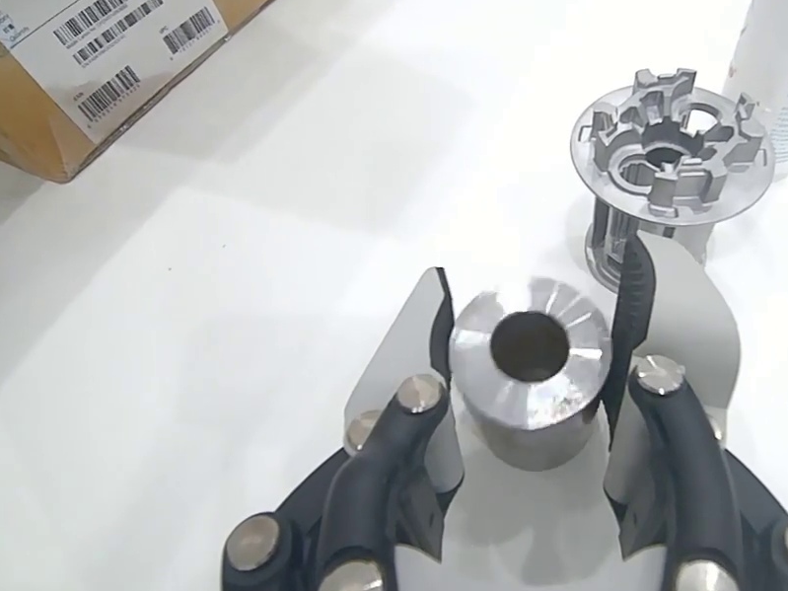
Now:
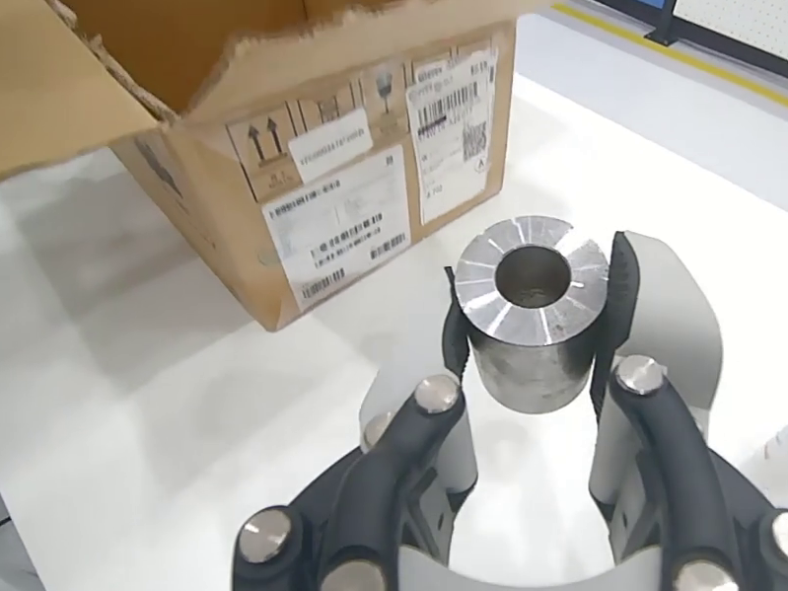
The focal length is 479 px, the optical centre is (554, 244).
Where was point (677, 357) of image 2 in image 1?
moved
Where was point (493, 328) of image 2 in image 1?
moved
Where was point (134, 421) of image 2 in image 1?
out of view
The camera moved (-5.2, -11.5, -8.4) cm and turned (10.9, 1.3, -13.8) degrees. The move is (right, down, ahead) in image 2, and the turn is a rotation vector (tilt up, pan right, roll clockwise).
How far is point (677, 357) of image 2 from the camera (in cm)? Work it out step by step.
In image 1: it moved, so can't triangulate
Depth ~ 8.8 cm
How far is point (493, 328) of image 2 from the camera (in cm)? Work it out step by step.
In image 1: it moved, so can't triangulate
Depth ~ 10.4 cm
